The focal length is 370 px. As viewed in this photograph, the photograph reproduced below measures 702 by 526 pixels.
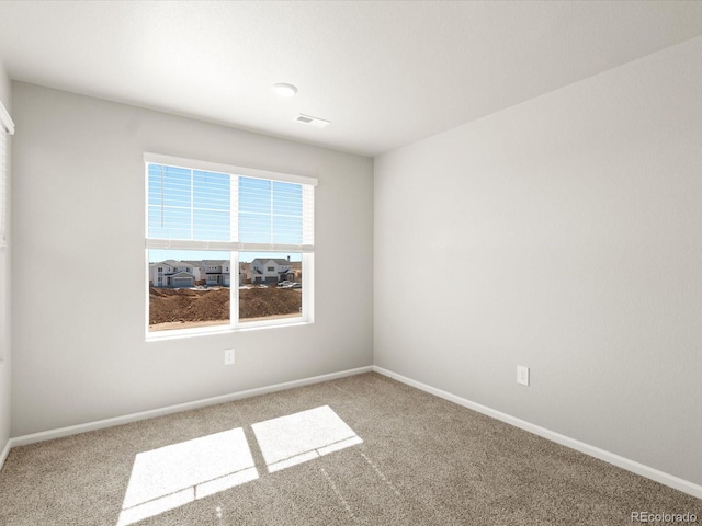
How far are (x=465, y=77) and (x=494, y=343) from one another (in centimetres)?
198

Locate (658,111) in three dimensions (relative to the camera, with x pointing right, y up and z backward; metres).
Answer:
(1.74, 0.86, -2.12)

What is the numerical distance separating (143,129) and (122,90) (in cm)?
34

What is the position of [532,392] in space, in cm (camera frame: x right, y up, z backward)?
(132, -95, -272)

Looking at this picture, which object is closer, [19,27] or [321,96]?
[19,27]

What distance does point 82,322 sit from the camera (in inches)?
106

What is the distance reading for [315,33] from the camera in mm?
1970

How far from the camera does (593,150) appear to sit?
2.39 metres

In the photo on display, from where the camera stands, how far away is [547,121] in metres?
2.63

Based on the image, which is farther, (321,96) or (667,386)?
(321,96)

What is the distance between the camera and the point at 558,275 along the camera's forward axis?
8.46 feet

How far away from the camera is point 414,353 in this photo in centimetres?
375

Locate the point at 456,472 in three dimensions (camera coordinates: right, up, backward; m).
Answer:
(0.62, -1.22, -2.18)

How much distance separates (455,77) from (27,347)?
3.37 m

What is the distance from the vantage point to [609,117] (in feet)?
7.59

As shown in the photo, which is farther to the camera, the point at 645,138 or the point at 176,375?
the point at 176,375

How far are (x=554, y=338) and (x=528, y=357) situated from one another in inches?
10.3

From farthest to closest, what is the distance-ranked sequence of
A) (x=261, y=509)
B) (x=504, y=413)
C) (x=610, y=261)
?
(x=504, y=413)
(x=610, y=261)
(x=261, y=509)

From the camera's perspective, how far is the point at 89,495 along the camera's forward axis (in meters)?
1.97

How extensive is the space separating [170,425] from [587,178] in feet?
11.2

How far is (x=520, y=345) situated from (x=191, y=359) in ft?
8.68

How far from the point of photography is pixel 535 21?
73.2 inches

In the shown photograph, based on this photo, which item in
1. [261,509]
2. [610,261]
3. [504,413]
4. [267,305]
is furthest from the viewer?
[267,305]
